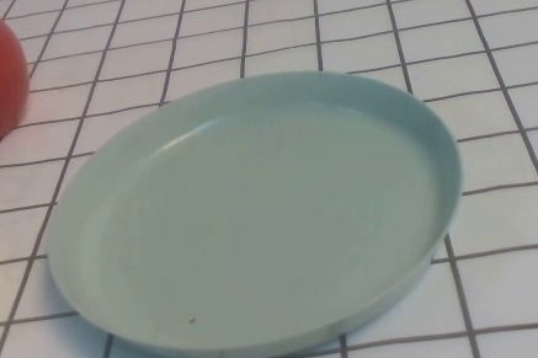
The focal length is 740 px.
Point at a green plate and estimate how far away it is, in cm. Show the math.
Location: (260, 215)
Edge pixels: (52, 269), (460, 167)
Size in pixels = sqrt((460 - 52)^2 + (269 - 167)^2) = 421 px
Actual size: about 19.6 cm
Distance from the camera = focal length * actual size / size in pixels = 740 * 19.6 / 421 = 34.5 cm
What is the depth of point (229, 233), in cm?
36.4
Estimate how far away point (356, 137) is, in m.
0.404
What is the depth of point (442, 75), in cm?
44.9
